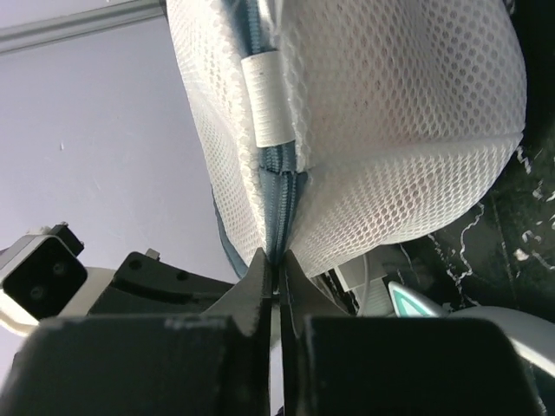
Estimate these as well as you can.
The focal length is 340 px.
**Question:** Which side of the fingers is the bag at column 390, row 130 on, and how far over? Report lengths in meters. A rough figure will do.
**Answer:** Looks like 0.04 meters right.

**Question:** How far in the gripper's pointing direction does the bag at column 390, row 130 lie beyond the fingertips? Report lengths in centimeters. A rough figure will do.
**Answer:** About 2 centimeters.

